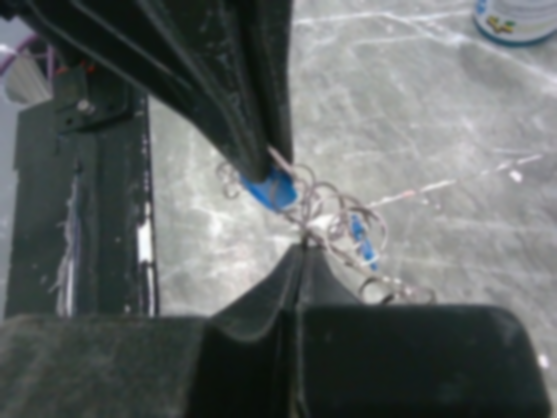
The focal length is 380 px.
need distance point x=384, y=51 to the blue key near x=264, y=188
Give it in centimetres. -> 21.6 centimeters
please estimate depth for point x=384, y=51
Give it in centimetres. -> 29.2 centimeters
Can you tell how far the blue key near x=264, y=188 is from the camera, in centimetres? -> 13.5 centimeters
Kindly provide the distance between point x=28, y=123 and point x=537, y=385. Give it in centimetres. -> 43.3 centimeters
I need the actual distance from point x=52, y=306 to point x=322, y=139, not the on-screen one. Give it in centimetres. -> 22.9 centimeters
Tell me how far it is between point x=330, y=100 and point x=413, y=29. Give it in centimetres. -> 9.1 centimeters
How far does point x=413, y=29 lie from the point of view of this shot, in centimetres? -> 29.2 centimeters
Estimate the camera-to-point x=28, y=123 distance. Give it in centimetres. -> 37.1 centimeters
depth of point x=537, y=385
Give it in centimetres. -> 2.8 centimeters
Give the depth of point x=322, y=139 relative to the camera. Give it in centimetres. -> 27.9 centimeters
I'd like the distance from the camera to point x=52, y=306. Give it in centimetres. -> 28.9 centimeters
